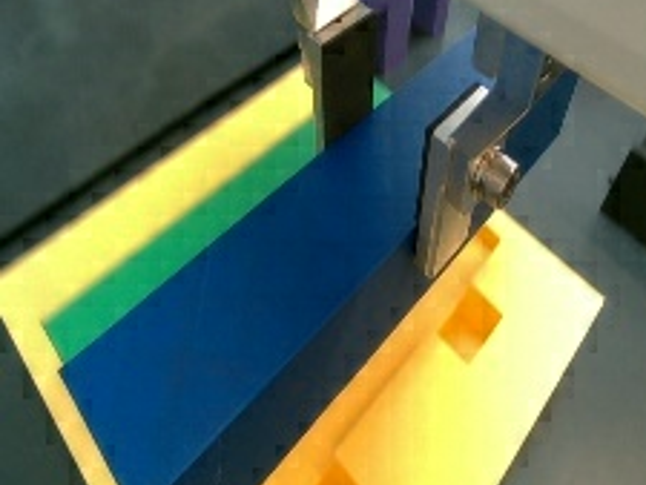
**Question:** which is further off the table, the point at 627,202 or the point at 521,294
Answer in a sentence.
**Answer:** It's the point at 521,294.

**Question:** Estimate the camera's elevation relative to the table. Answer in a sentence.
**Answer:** The camera is at 24.4cm.

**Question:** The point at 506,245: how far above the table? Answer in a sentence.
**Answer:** Its height is 5.4cm.

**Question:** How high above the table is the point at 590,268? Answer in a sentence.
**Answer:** Its height is 0.0cm.

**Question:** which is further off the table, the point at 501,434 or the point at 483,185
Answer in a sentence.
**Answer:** The point at 483,185 is higher.

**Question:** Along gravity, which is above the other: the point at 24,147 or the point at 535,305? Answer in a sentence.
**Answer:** The point at 535,305 is higher.

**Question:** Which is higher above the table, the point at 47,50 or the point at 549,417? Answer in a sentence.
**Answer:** It's the point at 47,50.

